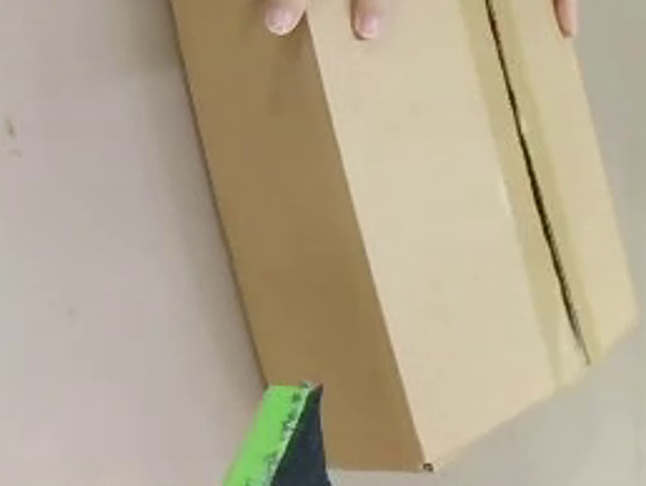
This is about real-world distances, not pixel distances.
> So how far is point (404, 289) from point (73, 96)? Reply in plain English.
~7.7 inches
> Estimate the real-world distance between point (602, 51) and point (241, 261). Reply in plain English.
About 19.6 inches apart.
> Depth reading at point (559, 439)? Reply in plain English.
Close to 27.4 inches.
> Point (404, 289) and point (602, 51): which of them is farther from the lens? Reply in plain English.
Point (602, 51) is the more distant one.
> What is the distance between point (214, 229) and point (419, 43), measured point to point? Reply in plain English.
About 6.0 inches apart.
